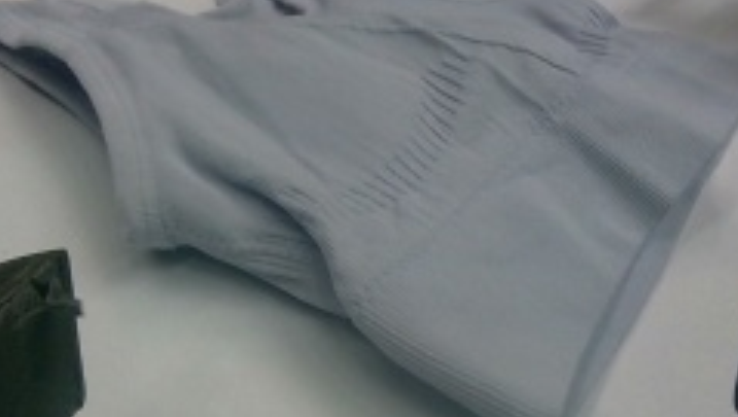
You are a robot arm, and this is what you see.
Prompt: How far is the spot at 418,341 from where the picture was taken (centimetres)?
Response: 17 centimetres

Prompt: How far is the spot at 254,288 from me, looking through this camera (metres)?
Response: 0.22 metres

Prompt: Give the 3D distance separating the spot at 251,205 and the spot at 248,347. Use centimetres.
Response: 4 centimetres

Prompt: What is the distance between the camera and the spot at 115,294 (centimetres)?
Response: 21 centimetres

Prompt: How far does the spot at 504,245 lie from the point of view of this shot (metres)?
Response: 0.22 metres

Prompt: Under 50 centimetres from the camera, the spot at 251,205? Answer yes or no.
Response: yes

